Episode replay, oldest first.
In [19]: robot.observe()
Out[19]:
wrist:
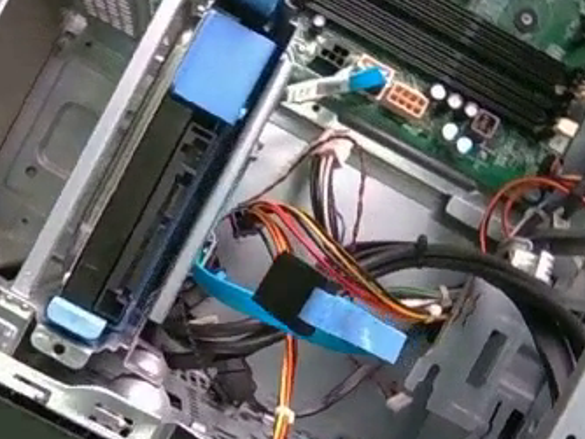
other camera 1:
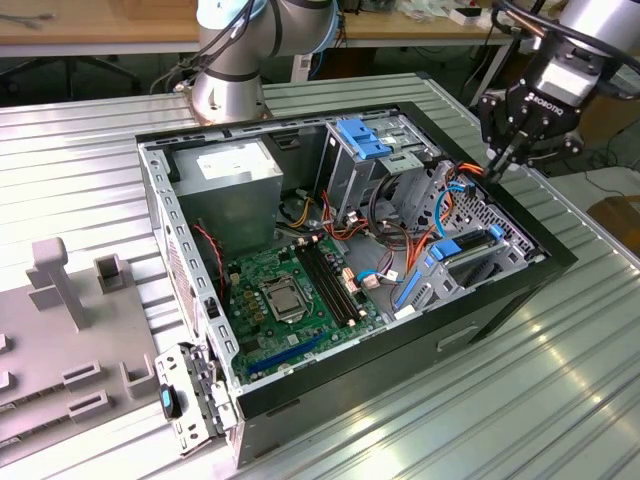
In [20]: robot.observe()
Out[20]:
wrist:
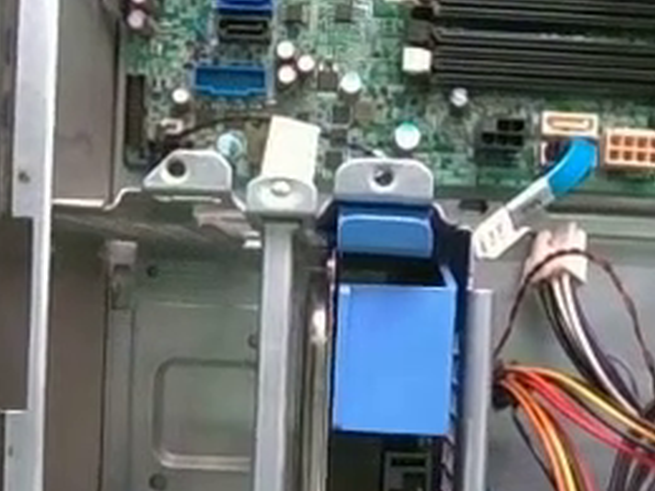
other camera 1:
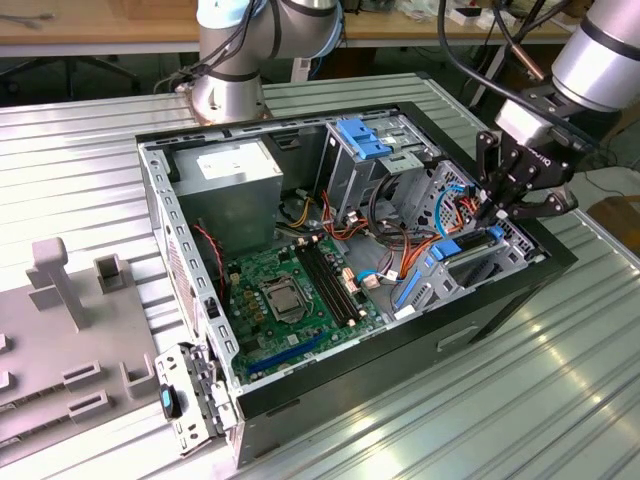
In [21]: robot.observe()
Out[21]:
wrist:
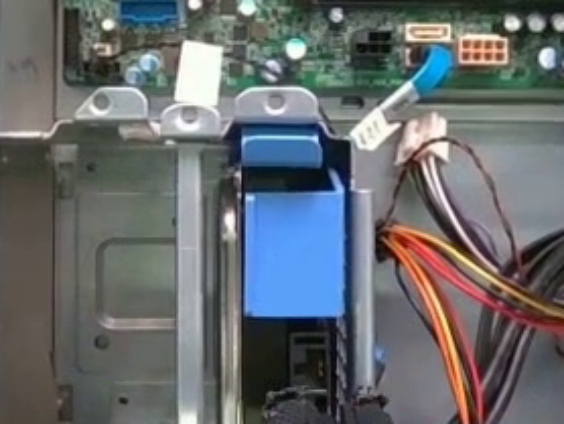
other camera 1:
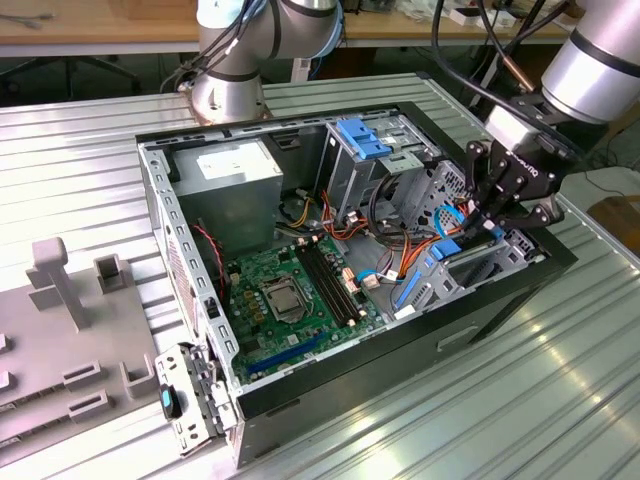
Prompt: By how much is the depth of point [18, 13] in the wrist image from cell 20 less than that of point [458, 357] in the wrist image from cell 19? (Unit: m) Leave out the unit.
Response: 0.146

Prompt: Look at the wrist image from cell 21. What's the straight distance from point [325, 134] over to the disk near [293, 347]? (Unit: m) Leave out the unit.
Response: 0.047

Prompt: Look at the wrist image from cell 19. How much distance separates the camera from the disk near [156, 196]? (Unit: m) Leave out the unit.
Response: 0.200

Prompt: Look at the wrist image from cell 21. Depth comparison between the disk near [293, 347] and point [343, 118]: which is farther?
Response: point [343, 118]

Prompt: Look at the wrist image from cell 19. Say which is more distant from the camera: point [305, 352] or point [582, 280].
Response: point [305, 352]

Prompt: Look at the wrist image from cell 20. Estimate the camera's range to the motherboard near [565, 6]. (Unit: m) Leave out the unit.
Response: 0.316

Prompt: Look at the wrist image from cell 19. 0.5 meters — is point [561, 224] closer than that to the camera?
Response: Yes.

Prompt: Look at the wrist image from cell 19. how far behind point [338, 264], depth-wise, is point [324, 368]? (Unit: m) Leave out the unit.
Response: 0.076

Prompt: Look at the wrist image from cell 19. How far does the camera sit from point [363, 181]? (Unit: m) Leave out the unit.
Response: 0.363

